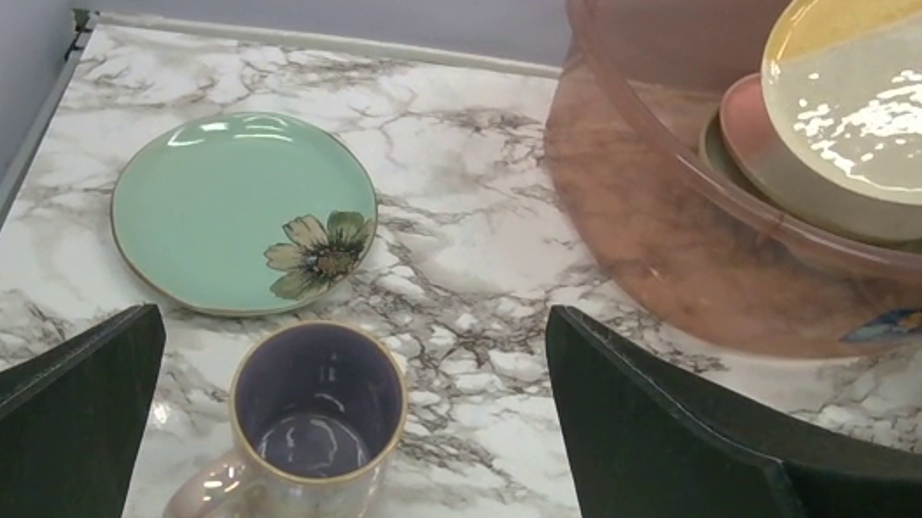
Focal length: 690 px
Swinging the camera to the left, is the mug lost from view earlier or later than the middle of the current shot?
Later.
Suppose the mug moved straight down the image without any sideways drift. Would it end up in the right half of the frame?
No.
